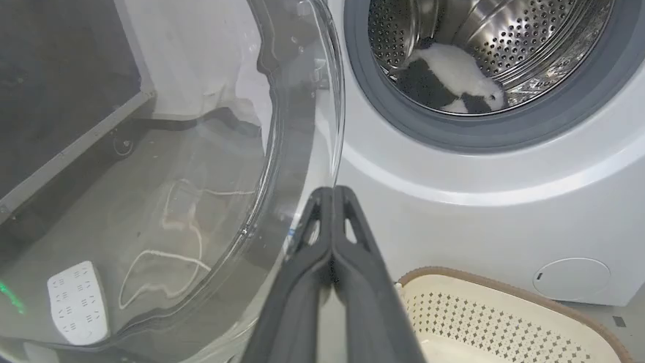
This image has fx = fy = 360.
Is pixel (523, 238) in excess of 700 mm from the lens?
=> No
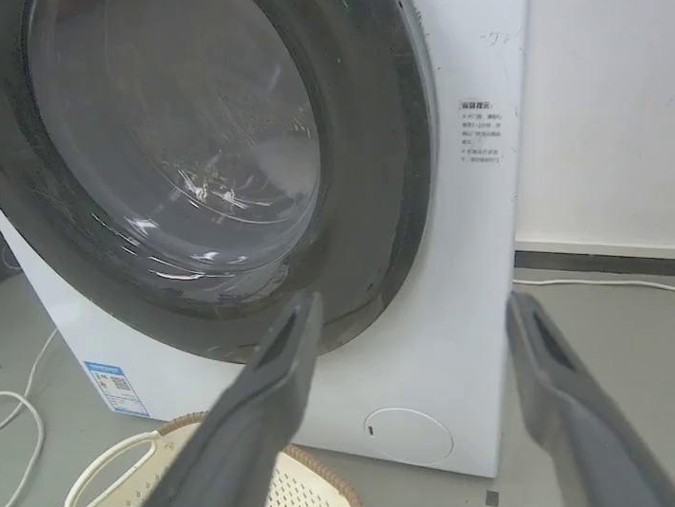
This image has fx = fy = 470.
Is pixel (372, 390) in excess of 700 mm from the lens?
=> No
